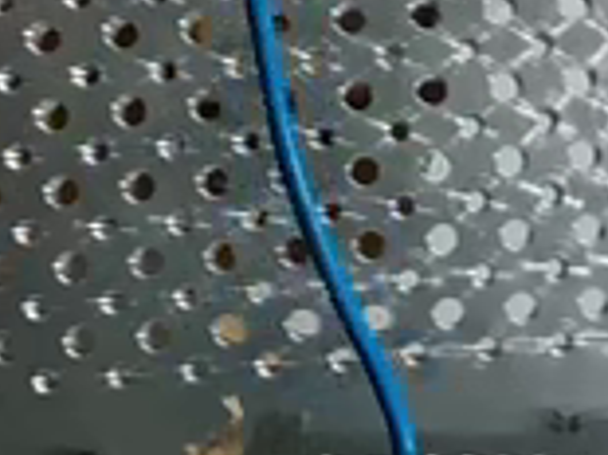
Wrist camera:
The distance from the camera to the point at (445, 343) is 0.317 m.
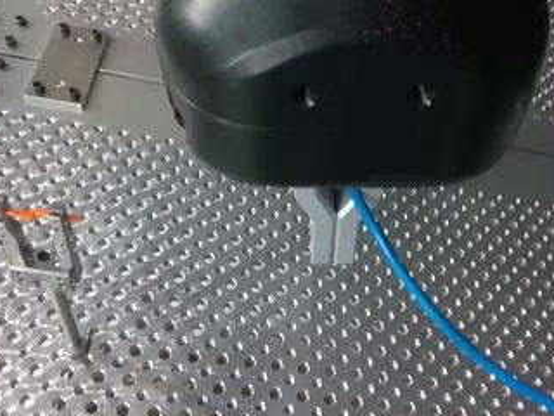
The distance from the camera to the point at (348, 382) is 0.383 m.
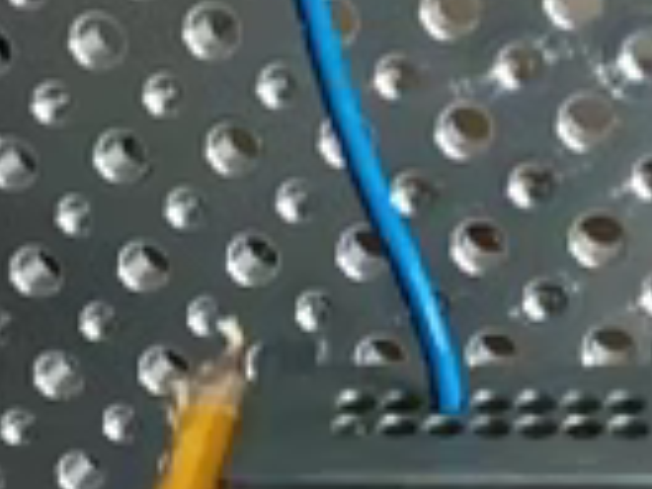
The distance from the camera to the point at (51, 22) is 0.253 m.
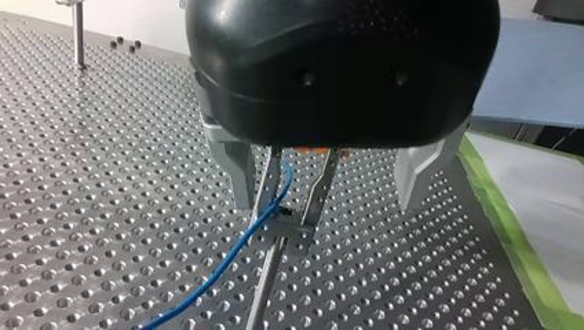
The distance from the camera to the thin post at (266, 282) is 0.225 m.
